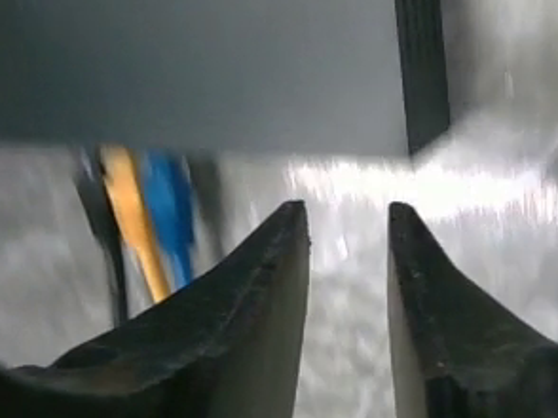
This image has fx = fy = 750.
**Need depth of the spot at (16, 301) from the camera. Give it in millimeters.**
Around 317 millimeters.

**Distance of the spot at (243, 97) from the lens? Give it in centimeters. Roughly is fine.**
Around 19 centimeters.

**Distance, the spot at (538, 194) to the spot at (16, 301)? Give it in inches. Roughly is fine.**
Around 9 inches.

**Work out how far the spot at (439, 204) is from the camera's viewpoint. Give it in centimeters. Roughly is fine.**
Around 19 centimeters.

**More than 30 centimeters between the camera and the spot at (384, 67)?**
No.

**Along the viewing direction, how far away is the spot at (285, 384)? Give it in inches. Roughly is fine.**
Around 5 inches.

